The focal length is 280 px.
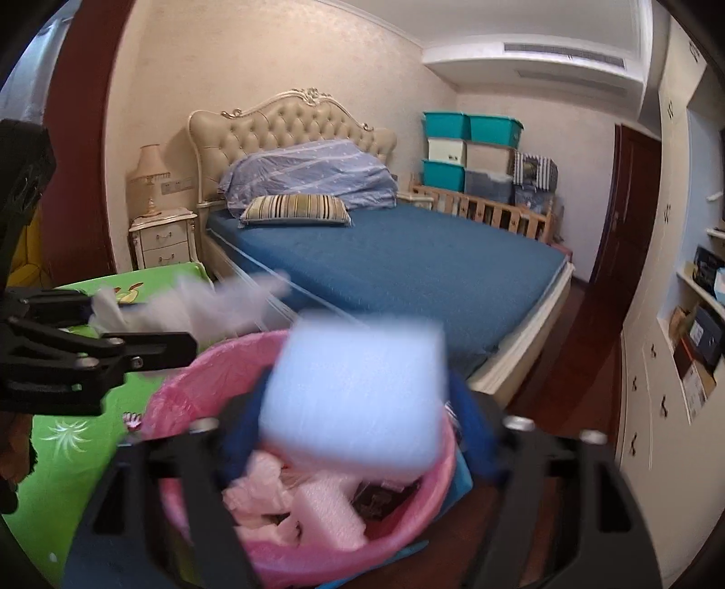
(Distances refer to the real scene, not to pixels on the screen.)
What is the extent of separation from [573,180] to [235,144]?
3.62 m

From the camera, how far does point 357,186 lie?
1.85 meters

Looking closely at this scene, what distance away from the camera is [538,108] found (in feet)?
7.95

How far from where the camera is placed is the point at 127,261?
3.909ft

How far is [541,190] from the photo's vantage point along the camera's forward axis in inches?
86.15

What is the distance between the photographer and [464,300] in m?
0.72

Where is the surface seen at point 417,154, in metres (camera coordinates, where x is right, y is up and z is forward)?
(0.674, 1.777, 3.065)

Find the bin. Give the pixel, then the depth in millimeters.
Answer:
(181, 385), 190 millimeters

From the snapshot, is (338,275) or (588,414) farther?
(588,414)

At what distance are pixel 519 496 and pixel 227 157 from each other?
7.177 feet

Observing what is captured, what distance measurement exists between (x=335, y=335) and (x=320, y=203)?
131.9 cm

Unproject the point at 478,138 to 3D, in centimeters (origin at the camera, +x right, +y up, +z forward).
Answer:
(126.9, 174.8, 248.9)

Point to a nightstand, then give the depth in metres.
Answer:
(163, 236), 1.366 metres

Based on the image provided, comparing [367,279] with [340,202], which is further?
[340,202]

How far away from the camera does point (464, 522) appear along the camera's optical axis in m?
0.62

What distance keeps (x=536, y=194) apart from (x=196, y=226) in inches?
118.77

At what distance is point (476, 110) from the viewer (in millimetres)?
3107

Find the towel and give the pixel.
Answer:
(195, 304)

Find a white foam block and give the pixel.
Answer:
(358, 390)

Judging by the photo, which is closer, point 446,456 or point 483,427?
point 483,427

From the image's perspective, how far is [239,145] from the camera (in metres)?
1.69
